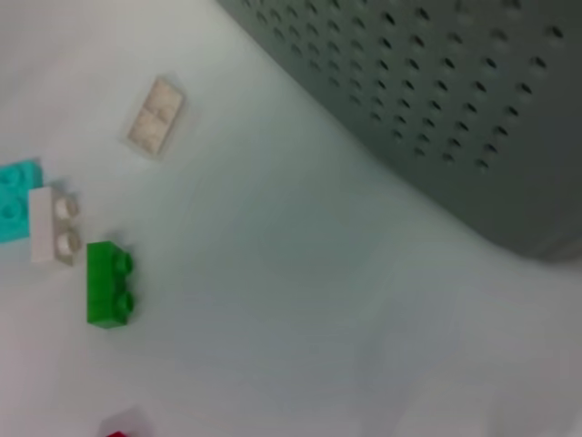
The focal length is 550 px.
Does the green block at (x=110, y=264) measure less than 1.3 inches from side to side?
yep

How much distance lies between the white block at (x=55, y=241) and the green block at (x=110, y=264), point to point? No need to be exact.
1 inch

